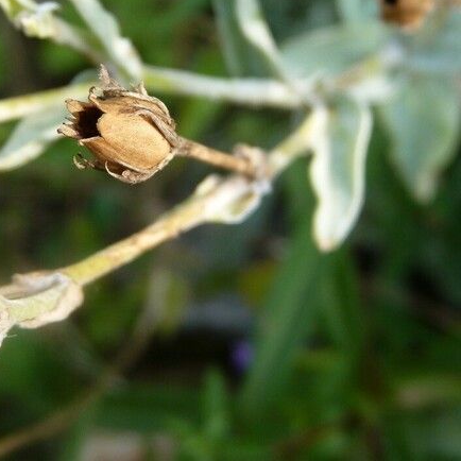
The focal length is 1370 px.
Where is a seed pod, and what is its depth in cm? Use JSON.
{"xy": [122, 131], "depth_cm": 12.3}
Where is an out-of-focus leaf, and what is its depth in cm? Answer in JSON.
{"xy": [286, 307], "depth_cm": 21.6}
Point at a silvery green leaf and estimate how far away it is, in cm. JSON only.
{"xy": [238, 4], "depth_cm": 18.3}
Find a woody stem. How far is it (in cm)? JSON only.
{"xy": [218, 158], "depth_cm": 14.3}
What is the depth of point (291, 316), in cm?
21.6
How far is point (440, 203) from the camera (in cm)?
24.0
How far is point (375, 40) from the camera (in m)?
0.208
